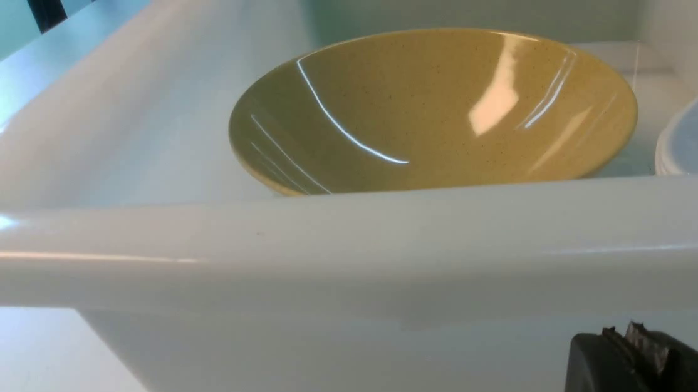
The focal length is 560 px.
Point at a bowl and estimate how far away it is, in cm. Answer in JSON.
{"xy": [443, 107], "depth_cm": 40.6}
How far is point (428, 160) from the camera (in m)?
0.389
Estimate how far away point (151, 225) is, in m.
0.144
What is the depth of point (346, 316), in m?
0.139
